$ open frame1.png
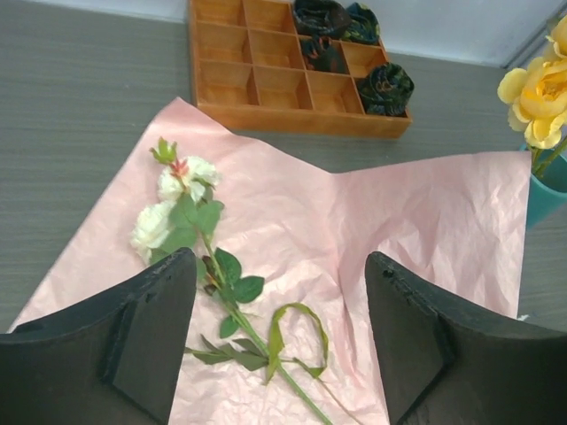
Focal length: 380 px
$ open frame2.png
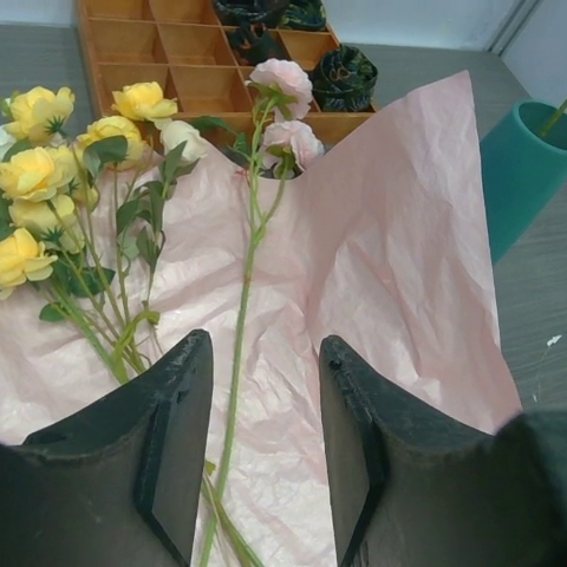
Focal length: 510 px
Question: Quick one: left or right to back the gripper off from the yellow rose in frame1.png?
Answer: left

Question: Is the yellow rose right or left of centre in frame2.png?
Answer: left

